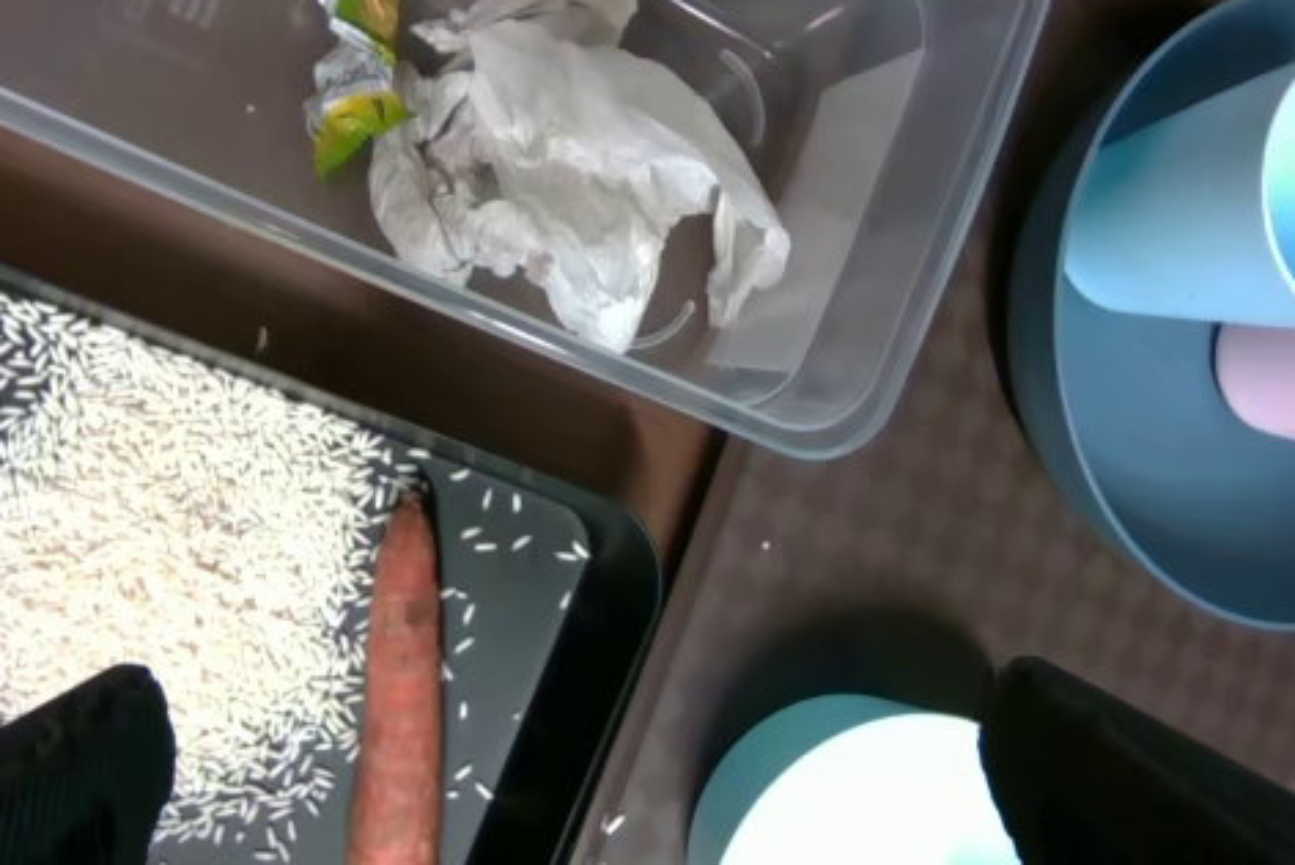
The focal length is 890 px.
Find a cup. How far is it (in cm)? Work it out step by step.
Position in the image: (1255, 215)
Opposite edges: (1252, 81), (1252, 322)
Apparent size = 322 − 81 = 241 px
Actual size ≈ 6.7 cm
Distance = focal length × actual size ÷ apparent size = 890 × 6.7 ÷ 241 = 24.7 cm
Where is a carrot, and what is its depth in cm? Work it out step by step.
Position in the image: (393, 822)
Opposite edges: (367, 691), (440, 695)
Apparent size = √((440 − 367)² + (695 − 691)²) = 73 px
Actual size ≈ 2.1 cm
Distance = focal length × actual size ÷ apparent size = 890 × 2.1 ÷ 73 = 25.6 cm
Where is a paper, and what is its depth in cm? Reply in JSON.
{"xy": [566, 149], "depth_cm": 21.4}
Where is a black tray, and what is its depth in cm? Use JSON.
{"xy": [547, 665], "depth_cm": 27.6}
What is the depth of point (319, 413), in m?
0.256
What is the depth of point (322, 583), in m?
0.258
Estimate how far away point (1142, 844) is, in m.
0.068
